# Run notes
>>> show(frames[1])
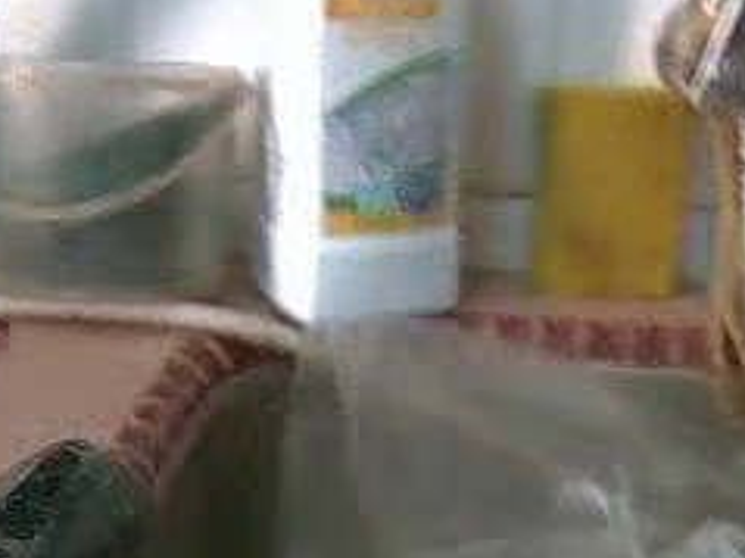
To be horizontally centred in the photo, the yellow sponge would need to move left.
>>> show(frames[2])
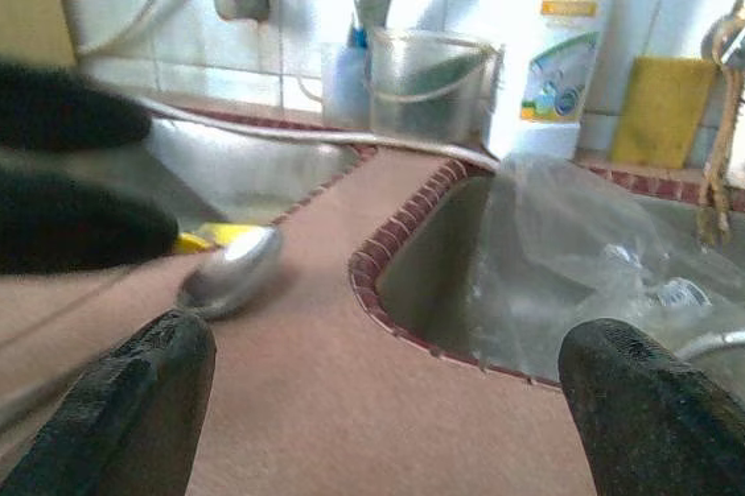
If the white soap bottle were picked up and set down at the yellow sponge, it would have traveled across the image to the right.
